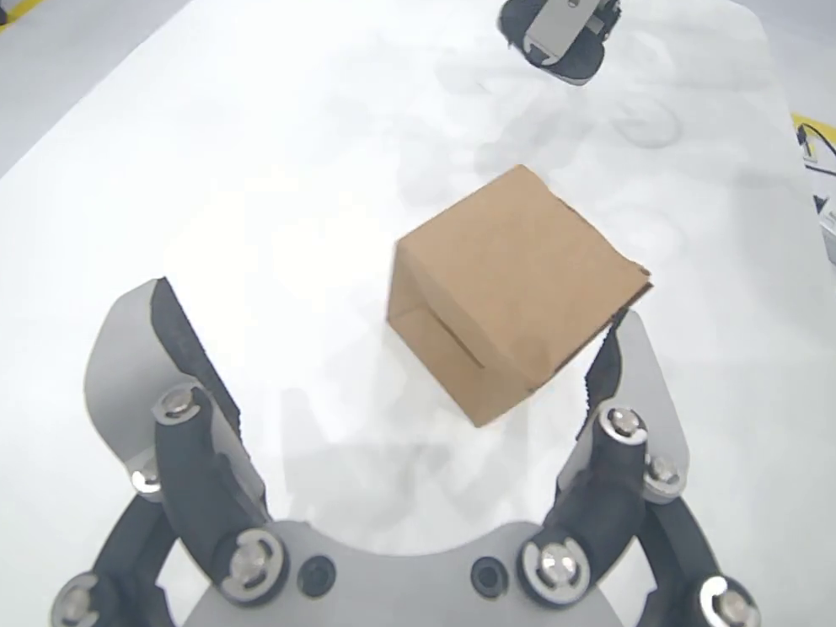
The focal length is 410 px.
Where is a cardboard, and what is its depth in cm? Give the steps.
Location: (506, 284)
Endpoints: (444, 211), (570, 359)
Size in pixels = sqrt((570 - 444)^2 + (359 - 211)^2) = 194 px
Physical size ≈ 8.0 cm
Depth = focal length * physical size / size in pixels = 410 * 8.0 / 194 = 16.9 cm
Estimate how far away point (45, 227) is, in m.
0.25
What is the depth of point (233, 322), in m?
0.23
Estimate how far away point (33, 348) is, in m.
0.21
